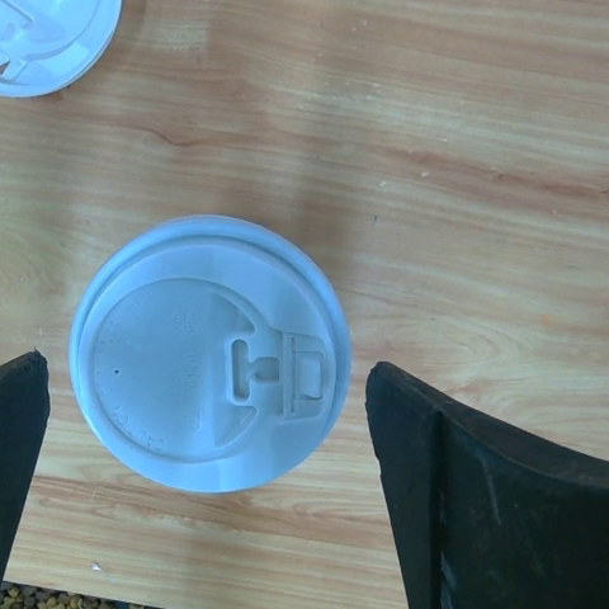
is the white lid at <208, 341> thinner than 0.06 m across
No

